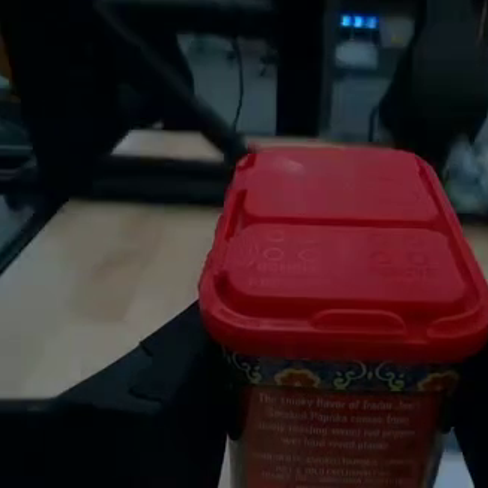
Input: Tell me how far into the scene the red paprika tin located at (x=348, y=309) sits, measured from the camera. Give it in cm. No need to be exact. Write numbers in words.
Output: seven centimetres
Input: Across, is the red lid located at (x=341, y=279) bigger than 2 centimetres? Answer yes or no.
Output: yes
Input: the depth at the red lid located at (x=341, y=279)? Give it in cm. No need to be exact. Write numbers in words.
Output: seven centimetres
